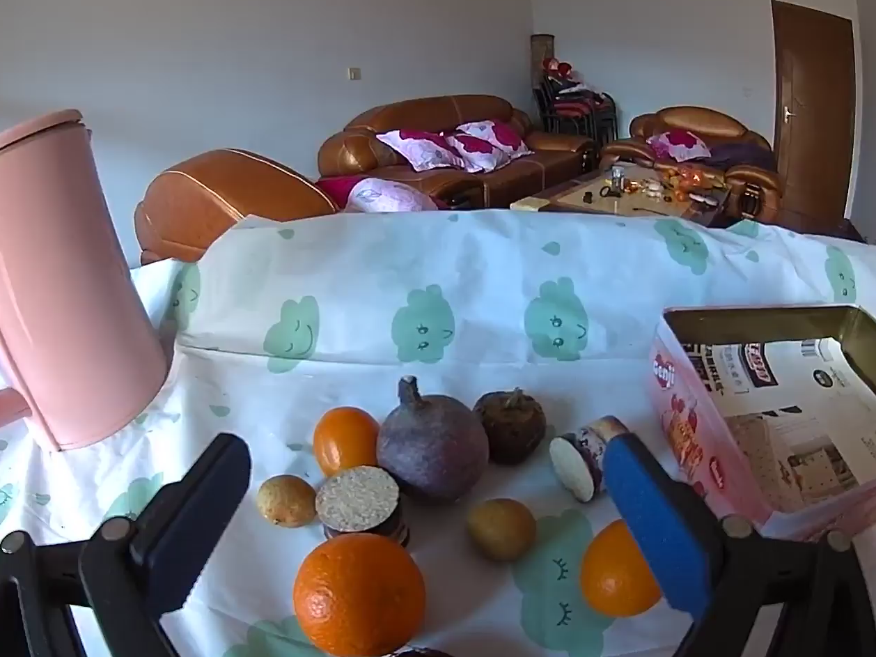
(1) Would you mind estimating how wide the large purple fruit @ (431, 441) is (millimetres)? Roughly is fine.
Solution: 48
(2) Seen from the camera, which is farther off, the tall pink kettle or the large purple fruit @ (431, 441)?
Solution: tall pink kettle
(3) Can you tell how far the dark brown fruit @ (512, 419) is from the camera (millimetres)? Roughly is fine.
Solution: 200
